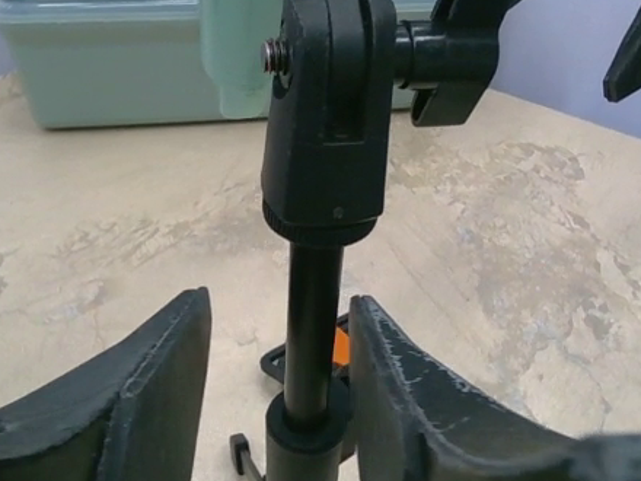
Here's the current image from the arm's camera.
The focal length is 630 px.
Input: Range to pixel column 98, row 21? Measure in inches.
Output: about 19.0in
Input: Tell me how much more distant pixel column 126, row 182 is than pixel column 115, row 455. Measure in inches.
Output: about 16.8in
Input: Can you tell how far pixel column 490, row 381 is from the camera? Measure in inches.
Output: about 14.5in
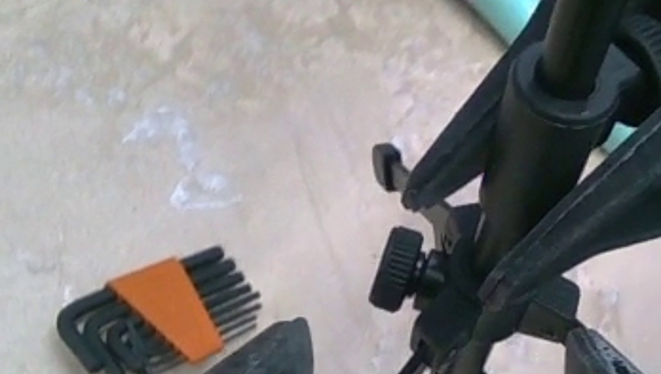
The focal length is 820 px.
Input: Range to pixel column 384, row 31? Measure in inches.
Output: about 19.4in
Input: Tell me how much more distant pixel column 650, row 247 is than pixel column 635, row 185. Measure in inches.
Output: about 13.4in
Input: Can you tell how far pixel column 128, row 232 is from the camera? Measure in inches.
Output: about 14.7in
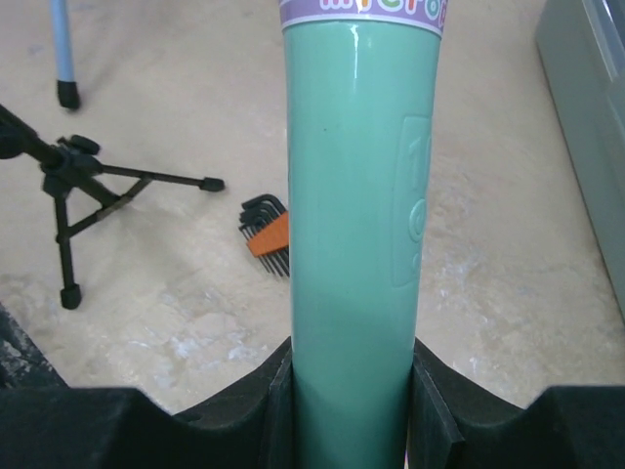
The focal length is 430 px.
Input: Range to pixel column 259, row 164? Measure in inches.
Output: about 16.6in
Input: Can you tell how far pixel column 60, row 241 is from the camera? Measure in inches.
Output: about 14.2in
